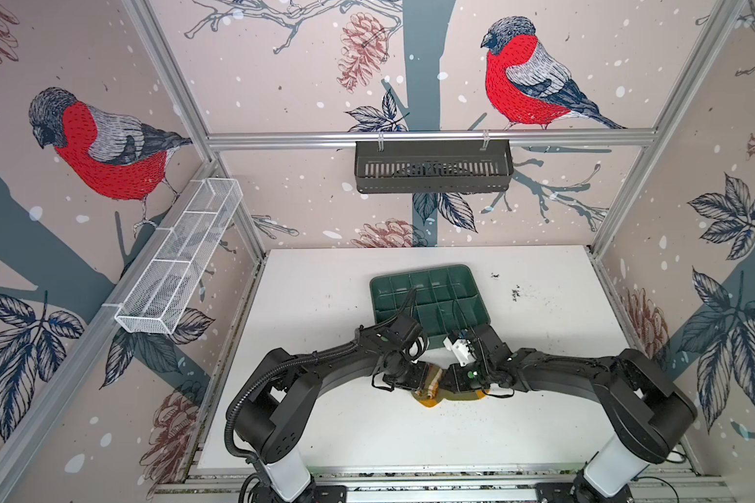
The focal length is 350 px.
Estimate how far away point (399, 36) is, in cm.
79.9
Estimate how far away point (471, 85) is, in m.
0.879
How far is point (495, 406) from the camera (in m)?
0.883
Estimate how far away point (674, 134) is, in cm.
91.1
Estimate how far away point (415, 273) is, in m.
1.057
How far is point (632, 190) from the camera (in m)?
1.059
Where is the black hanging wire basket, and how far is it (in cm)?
(380, 167), 95.2 cm
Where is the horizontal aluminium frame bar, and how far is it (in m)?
(593, 138), 0.932 m
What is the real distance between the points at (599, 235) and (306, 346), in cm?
102.2
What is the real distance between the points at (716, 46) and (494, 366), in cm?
84.4
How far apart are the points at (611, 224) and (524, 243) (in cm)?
27.9
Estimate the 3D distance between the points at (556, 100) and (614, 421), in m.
0.777
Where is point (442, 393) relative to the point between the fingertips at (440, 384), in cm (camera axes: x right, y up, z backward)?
0.3, -1.7, 1.6
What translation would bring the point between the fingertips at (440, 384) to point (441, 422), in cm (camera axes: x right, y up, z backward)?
0.0, -8.3, 3.0
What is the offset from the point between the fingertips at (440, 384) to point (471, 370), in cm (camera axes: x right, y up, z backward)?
6.1, 6.2, 10.1
